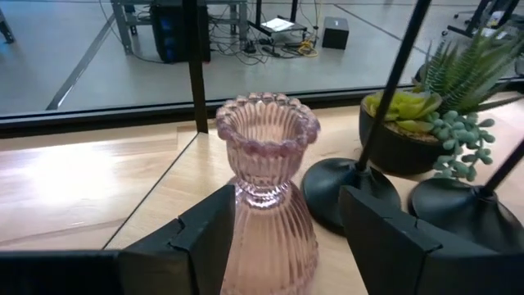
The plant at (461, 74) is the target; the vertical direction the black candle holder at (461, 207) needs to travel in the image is up.
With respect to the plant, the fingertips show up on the left side of the frame.
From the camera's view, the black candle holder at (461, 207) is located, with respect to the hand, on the right.
